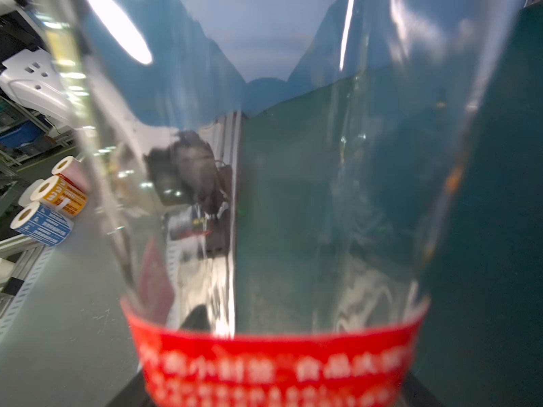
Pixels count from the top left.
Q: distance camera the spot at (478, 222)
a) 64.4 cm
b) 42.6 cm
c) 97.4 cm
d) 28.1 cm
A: d
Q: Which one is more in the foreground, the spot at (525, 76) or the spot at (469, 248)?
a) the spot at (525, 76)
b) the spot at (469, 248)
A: b
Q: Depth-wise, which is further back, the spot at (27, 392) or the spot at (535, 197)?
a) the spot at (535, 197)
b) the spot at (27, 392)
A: b
